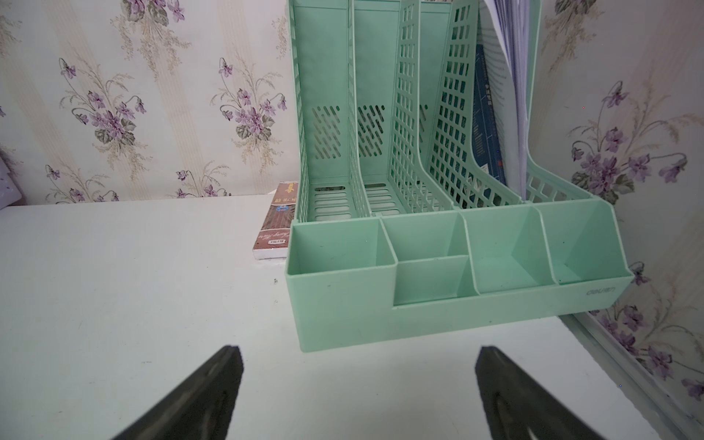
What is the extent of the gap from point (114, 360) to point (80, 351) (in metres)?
0.037

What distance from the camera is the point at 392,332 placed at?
22.6 cm

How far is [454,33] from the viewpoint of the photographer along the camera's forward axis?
37.7 cm

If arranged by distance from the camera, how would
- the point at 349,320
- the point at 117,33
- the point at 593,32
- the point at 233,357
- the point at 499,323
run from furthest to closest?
the point at 117,33, the point at 593,32, the point at 499,323, the point at 349,320, the point at 233,357

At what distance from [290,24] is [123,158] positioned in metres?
0.380

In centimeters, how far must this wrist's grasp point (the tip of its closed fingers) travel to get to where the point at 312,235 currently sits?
14.6

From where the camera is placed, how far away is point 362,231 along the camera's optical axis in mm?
238

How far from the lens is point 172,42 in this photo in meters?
0.385

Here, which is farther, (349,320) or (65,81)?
(65,81)

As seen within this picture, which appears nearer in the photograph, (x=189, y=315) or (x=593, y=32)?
(x=189, y=315)

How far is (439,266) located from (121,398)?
28.3 centimetres

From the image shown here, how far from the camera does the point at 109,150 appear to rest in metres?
0.433

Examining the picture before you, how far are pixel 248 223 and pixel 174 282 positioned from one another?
12.6cm

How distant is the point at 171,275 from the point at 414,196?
1.085ft

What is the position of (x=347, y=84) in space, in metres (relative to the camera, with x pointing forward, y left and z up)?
(0.403, 0.008, 0.205)

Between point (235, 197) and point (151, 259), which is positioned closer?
point (151, 259)

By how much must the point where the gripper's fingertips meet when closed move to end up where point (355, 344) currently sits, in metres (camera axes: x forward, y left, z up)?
(0.132, -0.003, -0.057)

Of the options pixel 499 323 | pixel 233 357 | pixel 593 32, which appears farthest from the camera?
pixel 593 32

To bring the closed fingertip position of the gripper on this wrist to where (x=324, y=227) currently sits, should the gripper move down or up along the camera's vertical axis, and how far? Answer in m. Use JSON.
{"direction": "up", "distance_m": 0.043}

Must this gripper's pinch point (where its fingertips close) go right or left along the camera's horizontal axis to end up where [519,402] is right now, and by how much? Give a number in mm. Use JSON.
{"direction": "right", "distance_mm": 48}

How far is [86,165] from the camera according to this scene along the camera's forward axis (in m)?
0.441

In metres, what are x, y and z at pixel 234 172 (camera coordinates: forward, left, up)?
(0.476, 0.226, 0.084)

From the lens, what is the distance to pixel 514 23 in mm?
243

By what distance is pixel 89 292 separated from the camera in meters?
0.276

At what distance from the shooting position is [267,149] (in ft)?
1.531

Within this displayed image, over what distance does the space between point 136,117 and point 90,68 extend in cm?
7.9

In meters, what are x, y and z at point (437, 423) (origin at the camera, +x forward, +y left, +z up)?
(0.182, -0.063, -0.141)
